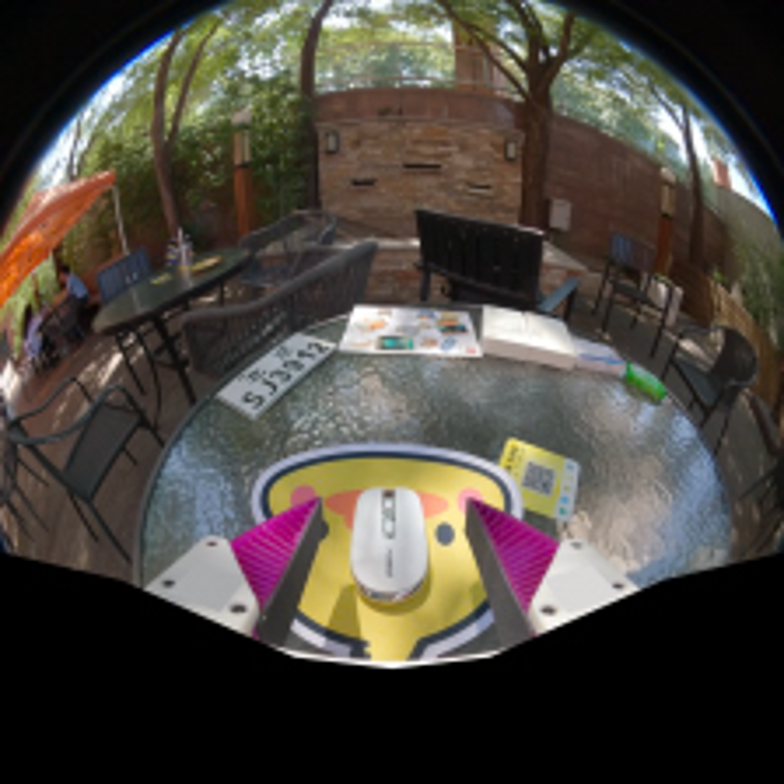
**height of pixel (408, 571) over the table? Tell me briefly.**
It's 3.3 centimetres up.

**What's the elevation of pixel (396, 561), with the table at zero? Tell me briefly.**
It's 3.4 centimetres up.

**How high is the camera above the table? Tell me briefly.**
It's 23.8 centimetres up.

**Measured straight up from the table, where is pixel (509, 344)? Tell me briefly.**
Its height is 2.2 centimetres.

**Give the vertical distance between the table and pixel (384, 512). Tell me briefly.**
It's 3.1 centimetres up.

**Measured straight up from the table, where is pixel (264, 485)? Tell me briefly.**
It's 0.0 centimetres up.

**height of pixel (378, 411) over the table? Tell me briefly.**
It's 0.0 centimetres up.

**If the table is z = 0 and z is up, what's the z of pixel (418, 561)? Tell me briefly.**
It's 3.4 centimetres up.

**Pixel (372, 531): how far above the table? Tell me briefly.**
Its height is 3.2 centimetres.

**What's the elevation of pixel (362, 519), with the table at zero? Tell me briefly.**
Its height is 3.0 centimetres.

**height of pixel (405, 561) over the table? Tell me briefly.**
It's 3.4 centimetres up.

